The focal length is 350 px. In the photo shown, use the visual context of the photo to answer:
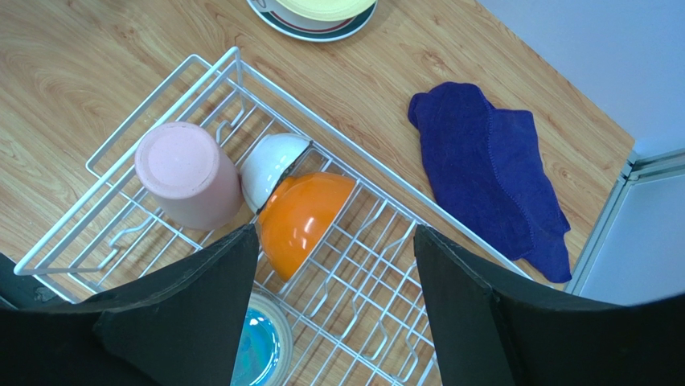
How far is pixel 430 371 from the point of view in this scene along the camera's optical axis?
16.93 inches

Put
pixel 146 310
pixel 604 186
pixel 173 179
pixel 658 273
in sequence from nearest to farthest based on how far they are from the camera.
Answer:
1. pixel 146 310
2. pixel 173 179
3. pixel 658 273
4. pixel 604 186

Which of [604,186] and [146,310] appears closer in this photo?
[146,310]

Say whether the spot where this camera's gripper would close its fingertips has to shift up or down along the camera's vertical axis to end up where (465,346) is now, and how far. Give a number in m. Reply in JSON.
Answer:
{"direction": "down", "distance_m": 0.023}

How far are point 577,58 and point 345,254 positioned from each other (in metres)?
0.485

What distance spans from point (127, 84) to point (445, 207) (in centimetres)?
43.8

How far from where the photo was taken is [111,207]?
1.298 feet

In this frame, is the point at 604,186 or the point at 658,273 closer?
the point at 658,273

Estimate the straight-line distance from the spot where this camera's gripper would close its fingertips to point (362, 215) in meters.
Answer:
0.313

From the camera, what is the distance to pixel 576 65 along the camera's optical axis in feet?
1.827

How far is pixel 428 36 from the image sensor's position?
1.771ft

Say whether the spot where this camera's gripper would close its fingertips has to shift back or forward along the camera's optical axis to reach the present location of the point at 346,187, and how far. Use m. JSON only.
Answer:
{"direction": "forward", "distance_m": 0.157}

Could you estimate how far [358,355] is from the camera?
41.7 centimetres

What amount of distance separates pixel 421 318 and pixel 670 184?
48.2cm

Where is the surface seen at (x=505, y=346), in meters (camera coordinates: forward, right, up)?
(0.069, 0.033, -0.031)

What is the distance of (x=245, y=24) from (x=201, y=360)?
48.2cm

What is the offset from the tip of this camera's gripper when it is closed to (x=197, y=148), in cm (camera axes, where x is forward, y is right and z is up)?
(11.1, -10.6, 4.9)

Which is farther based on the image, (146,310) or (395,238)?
(395,238)

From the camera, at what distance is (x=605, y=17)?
48.1cm

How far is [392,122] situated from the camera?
0.497 metres

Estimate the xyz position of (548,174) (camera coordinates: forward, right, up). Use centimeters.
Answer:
(54.0, 33.0, 2.6)

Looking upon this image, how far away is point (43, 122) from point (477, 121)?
1.812 feet

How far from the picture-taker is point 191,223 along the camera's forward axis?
325 mm

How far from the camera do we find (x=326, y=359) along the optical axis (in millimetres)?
413

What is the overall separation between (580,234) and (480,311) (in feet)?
1.856

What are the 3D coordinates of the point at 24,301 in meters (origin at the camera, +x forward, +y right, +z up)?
(0.372, -0.339, -0.120)

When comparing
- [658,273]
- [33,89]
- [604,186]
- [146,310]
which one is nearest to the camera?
[146,310]
